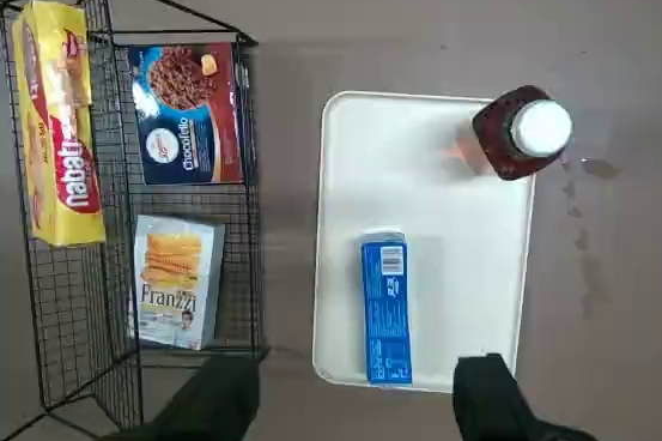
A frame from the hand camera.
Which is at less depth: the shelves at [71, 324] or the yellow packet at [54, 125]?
The yellow packet
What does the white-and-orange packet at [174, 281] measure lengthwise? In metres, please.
0.156 m
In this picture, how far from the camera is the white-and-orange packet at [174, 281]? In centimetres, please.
56.0 cm
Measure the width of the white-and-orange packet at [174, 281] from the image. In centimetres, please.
9.9 cm
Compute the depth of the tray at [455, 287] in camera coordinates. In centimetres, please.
59.6 cm
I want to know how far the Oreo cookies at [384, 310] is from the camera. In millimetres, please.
547 mm
